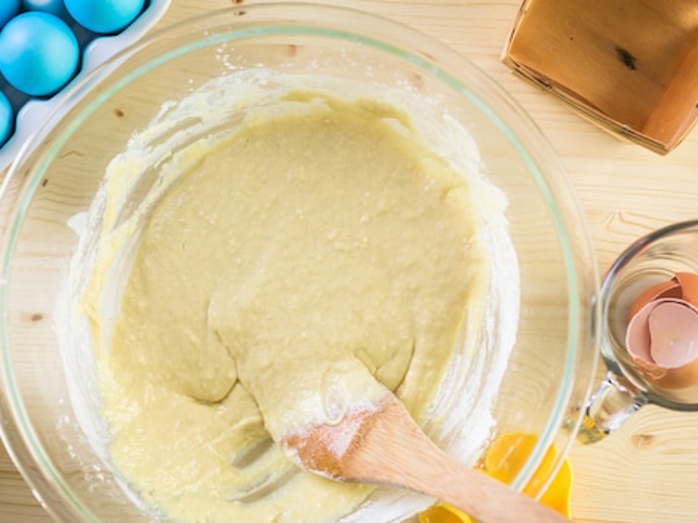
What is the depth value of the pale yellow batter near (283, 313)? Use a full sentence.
From where the picture was taken, the pale yellow batter near (283, 313) is about 0.666m away.
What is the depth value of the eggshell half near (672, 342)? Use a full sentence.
From where the picture was taken, the eggshell half near (672, 342) is about 0.680m away.
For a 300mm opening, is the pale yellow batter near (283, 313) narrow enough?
Yes.
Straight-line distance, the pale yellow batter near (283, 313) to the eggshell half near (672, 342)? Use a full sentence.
Going straight from the pale yellow batter near (283, 313) to the eggshell half near (672, 342) covers 0.198m.
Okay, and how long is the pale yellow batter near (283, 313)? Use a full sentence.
The object referred to as the pale yellow batter near (283, 313) is roughly 0.230m long.
